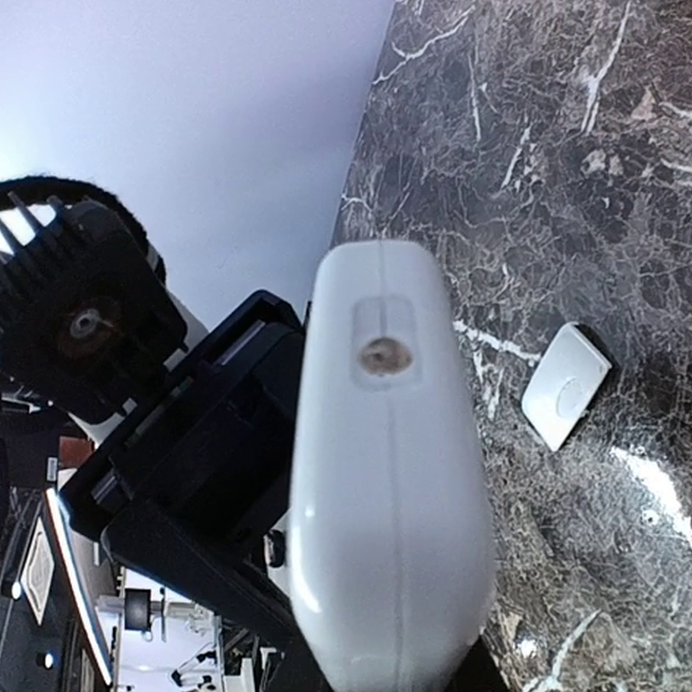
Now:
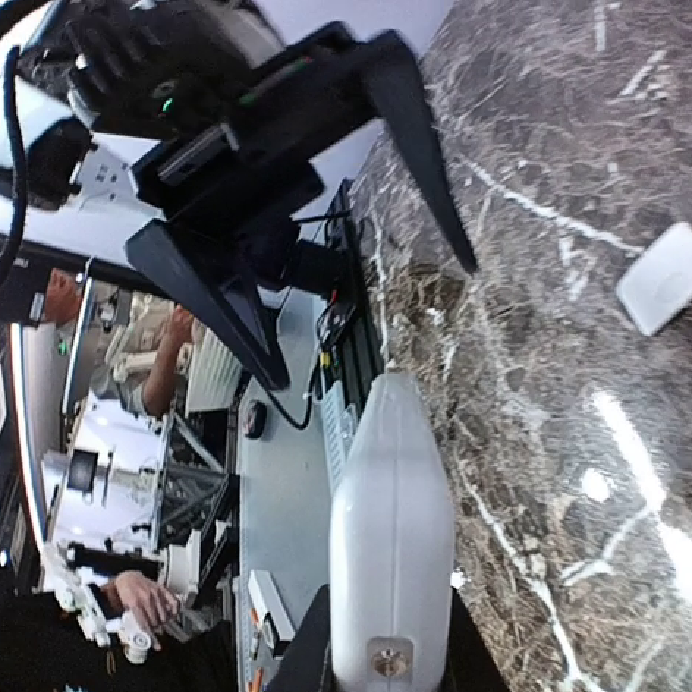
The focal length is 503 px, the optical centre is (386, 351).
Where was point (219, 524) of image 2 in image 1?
[263, 650]
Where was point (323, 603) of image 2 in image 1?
on the gripper
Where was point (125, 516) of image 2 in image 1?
[188, 648]
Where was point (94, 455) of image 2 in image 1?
[147, 592]
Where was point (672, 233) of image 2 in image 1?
[560, 337]
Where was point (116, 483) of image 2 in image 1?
[172, 617]
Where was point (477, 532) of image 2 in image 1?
hidden
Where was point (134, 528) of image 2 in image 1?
[199, 657]
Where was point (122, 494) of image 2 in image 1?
[180, 627]
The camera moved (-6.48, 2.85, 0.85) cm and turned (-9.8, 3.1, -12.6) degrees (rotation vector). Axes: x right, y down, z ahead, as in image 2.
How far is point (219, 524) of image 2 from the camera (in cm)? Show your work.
In image 1: (263, 650)
Lens distortion: too large to triangulate
Depth by eye ≈ 88.2 cm
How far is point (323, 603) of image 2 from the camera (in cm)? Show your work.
In image 1: it moves with the camera, so can't triangulate
Depth by eye ≈ 8.2 cm
